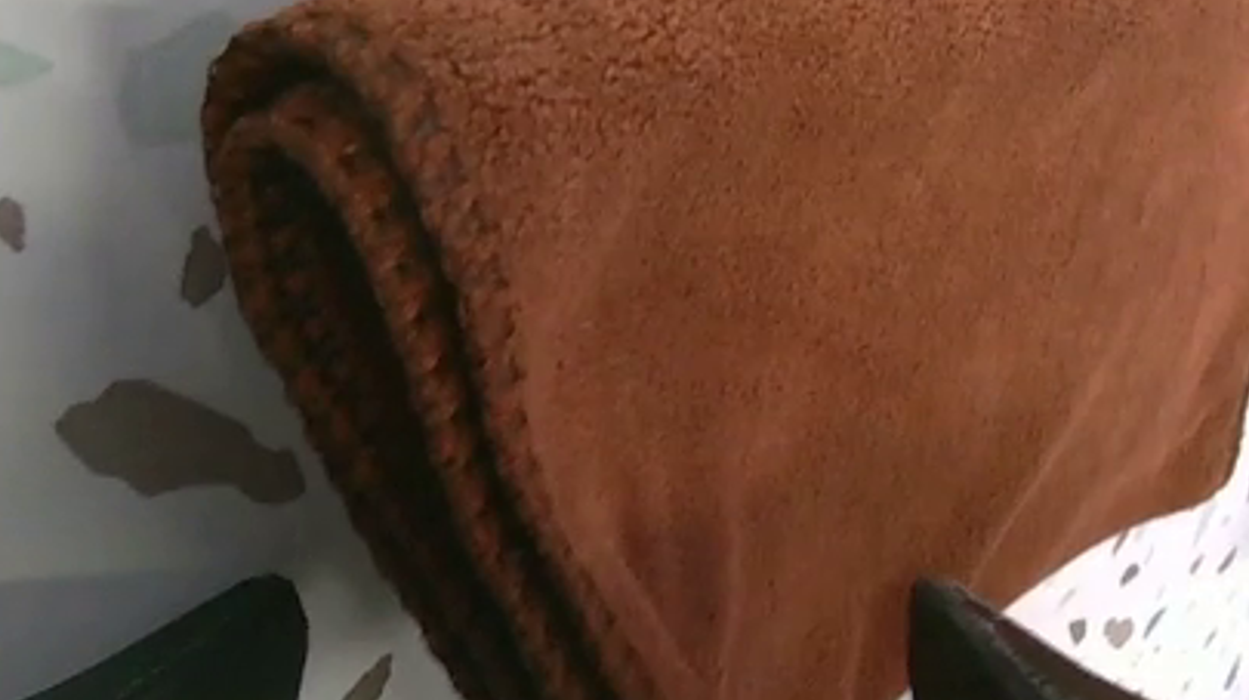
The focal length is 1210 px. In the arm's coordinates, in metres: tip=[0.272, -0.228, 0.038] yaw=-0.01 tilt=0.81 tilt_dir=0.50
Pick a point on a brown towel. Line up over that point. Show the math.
Brown towel: pixel (723, 285)
Where the gripper would land: (459, 506)
Error right in the image: about 0.029 m
Error up in the image: about 0.032 m
Image right, in the arm's axes = (cos(yaw), sin(yaw)) = (cos(-0.01), sin(-0.01)) = (1.000, -0.010)
Image up, in the arm's axes = (-sin(yaw), cos(yaw)) = (0.010, 1.000)
Move = error right * image right + error up * image up = 0.029 * (1.000, -0.010) + 0.032 * (0.010, 1.000) = (0.029, 0.032) m
Target = tip + move = (0.272, -0.228) + (0.029, 0.032) = (0.301, -0.196) m
Distance to move = sqrt(0.029^2 + 0.032^2) = 0.043 m
Lined up before the move (within 0.02 m)? 0.043 >= 0.02, so no
